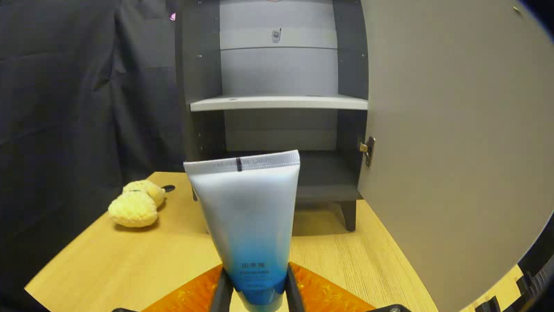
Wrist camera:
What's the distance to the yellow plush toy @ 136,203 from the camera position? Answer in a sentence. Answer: From the viewpoint of this photo, the yellow plush toy @ 136,203 is 441 mm away.
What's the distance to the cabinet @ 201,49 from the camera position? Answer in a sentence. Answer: From the viewpoint of this photo, the cabinet @ 201,49 is 402 mm away.
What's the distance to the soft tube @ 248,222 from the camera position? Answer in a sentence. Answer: From the viewpoint of this photo, the soft tube @ 248,222 is 88 mm away.
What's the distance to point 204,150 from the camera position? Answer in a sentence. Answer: From the viewpoint of this photo, point 204,150 is 424 mm away.
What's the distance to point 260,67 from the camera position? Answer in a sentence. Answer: From the viewpoint of this photo, point 260,67 is 574 mm away.
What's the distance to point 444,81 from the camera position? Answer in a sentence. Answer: From the viewpoint of this photo, point 444,81 is 170 mm away.
